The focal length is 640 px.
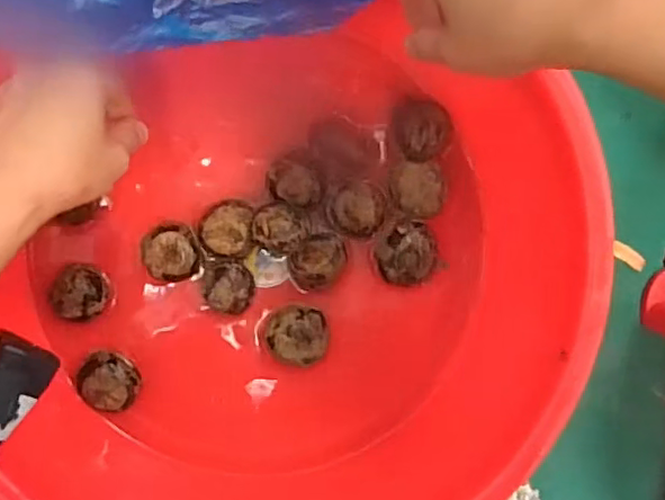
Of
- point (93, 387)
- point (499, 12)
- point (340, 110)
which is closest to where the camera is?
point (499, 12)

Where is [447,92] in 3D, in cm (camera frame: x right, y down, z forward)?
(8.0, -10.9, 45.7)

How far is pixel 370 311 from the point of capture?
49.7 cm

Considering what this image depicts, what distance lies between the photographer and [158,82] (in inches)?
17.61

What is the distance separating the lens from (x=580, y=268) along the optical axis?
36.8 centimetres

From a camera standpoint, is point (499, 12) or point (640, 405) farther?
point (640, 405)

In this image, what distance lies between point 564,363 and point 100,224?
0.323 meters

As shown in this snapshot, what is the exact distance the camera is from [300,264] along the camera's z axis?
449 mm

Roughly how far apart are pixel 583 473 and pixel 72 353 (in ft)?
1.363

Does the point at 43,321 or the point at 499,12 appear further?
the point at 43,321

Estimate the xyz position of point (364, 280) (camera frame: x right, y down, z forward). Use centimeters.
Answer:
(2.4, 2.5, 50.1)

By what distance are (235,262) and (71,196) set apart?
16.9 centimetres

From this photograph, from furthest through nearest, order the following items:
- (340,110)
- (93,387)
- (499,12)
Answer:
(340,110), (93,387), (499,12)

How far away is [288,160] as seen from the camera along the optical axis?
0.441m

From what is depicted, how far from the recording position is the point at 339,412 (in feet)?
1.606

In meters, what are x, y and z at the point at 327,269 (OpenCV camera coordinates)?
(-0.003, 0.014, 0.447)

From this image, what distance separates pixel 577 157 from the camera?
0.360 m

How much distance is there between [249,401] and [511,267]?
22.2 cm

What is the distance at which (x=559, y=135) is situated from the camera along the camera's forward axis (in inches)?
14.47

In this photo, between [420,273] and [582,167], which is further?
[420,273]

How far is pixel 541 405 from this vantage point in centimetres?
37.2

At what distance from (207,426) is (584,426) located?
306mm

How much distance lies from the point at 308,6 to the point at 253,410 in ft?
0.975
